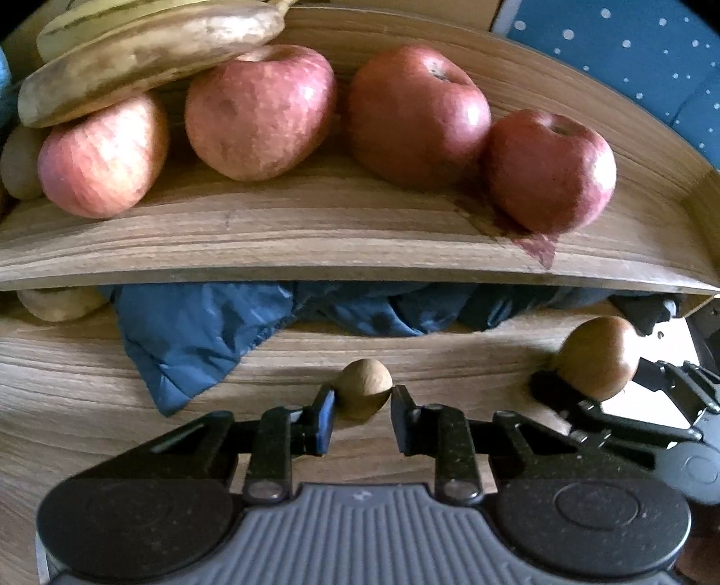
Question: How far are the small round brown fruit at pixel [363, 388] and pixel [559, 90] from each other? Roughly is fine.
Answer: Looks like 0.21 meters.

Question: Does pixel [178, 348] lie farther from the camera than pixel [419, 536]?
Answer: Yes.

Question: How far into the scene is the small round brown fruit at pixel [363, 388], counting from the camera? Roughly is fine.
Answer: Roughly 0.14 meters from the viewpoint.

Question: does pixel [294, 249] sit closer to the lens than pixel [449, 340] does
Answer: Yes.

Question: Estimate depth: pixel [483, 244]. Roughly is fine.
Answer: Looks like 0.14 meters.

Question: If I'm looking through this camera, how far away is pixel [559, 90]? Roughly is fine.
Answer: It's about 0.15 meters away.

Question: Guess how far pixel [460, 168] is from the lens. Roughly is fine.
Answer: Looks like 0.13 meters.

